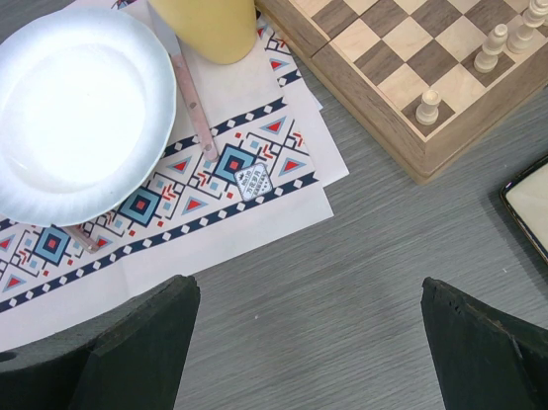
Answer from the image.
Operator: If you were aiming the camera, would you swing it right or left to put the white plate @ column 69, row 99 dead centre?
Robot: left
Operator: Coming at the yellow cup @ column 203, row 26 from the side opposite the gripper: is that from the left or right in the image?
Robot: left
